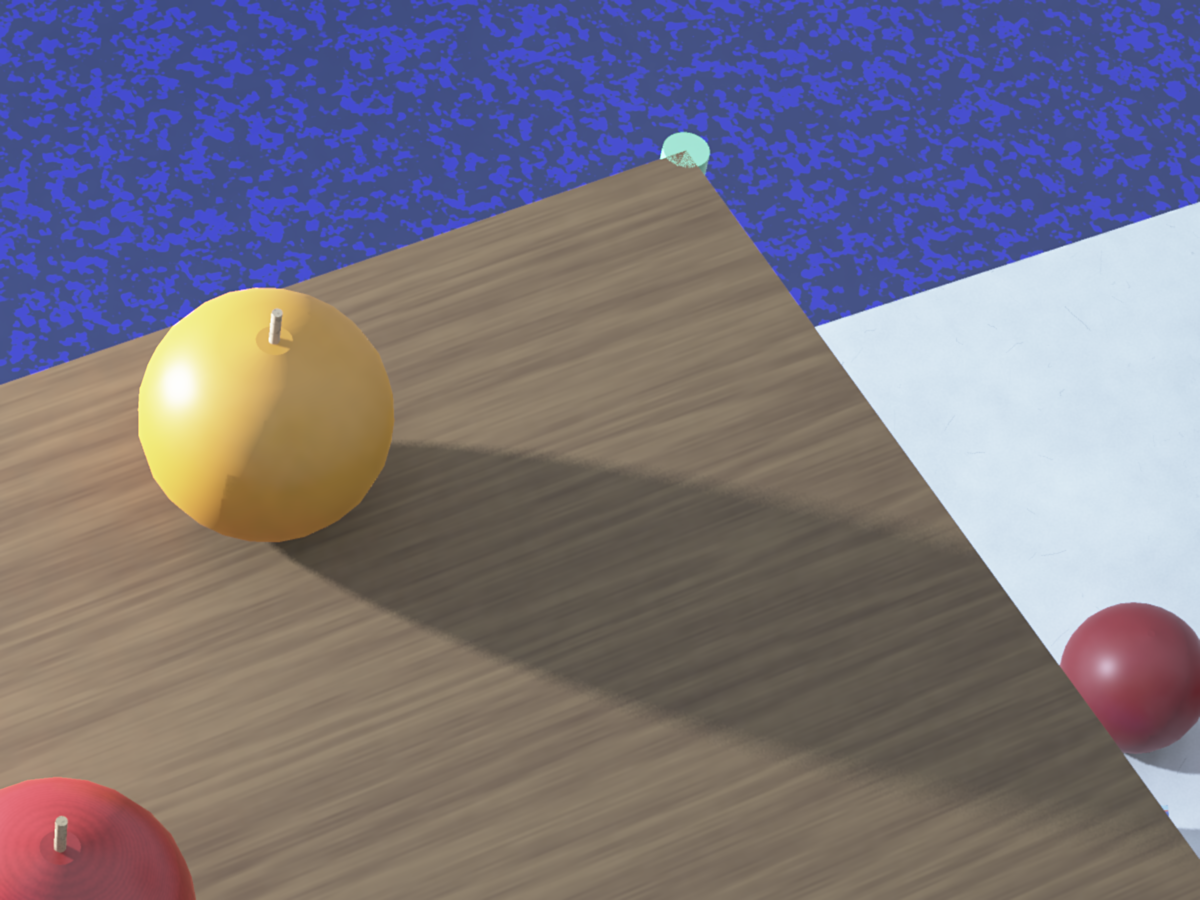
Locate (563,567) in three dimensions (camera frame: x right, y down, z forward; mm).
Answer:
(-9, 28, 1081)

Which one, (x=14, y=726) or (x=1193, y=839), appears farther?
(x=1193, y=839)

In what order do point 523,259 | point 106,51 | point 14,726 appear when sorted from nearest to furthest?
1. point 14,726
2. point 523,259
3. point 106,51

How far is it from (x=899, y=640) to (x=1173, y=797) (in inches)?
24.51

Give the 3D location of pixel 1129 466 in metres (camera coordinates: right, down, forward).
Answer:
(0.211, 0.007, 1.777)

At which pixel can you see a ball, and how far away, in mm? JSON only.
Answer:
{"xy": [1137, 674], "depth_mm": 1648}

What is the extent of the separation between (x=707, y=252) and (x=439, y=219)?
1865mm

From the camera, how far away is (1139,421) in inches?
70.55

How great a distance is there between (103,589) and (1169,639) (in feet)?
2.23

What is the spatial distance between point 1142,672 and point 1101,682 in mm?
16

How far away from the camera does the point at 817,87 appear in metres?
3.12

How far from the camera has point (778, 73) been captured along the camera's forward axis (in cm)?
312.9

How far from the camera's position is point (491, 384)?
3.652ft

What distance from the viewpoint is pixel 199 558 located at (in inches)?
42.08

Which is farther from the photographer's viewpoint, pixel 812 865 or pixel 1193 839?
pixel 1193 839

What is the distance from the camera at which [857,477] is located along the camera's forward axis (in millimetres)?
1109

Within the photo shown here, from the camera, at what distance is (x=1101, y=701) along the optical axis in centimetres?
165.4

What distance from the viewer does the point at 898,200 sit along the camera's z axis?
3069mm
